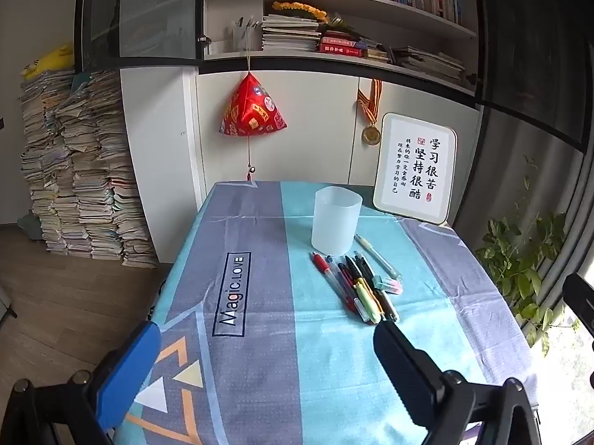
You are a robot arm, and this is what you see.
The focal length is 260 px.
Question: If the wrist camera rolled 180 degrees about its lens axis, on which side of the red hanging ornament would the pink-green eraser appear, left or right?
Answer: Left.

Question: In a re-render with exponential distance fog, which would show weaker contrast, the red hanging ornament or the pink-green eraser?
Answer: The red hanging ornament.

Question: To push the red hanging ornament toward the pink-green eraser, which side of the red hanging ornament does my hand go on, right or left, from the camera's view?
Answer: Left.

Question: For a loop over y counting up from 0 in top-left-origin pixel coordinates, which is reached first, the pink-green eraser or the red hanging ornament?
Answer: The red hanging ornament.

